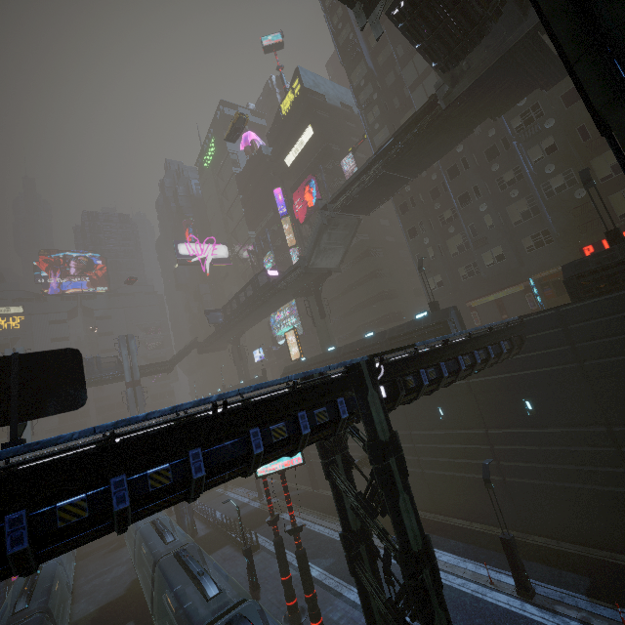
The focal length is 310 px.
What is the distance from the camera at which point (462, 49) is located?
1608cm

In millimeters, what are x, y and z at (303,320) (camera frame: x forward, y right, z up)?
(52469, -1558, -1394)

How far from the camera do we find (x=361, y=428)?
28609 millimetres

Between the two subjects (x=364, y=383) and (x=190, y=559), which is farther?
(x=190, y=559)

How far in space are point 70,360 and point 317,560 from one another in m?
20.7

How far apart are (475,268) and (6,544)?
33576mm

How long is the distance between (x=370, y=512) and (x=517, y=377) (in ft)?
43.4

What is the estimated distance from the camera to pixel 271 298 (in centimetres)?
4134

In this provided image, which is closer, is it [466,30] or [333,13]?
[466,30]

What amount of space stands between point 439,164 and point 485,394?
2205 cm

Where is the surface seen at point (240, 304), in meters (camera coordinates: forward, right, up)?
(47.88, -11.00, 1.27)

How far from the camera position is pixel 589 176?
16.8m

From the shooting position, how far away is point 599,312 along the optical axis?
583 inches

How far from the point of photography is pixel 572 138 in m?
23.6

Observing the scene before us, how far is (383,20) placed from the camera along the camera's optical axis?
33.7 m

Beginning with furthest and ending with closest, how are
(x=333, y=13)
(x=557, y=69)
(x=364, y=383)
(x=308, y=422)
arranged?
1. (x=333, y=13)
2. (x=557, y=69)
3. (x=364, y=383)
4. (x=308, y=422)

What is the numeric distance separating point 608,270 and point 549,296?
12414 mm

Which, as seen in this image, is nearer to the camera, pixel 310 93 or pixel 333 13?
pixel 333 13

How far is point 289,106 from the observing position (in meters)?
49.8

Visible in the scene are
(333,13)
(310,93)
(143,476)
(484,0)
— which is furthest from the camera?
(310,93)

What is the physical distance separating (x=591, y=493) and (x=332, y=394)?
54.2 ft

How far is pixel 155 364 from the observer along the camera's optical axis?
56.0 m

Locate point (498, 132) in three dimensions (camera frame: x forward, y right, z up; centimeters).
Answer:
(2748, 1636, 1585)
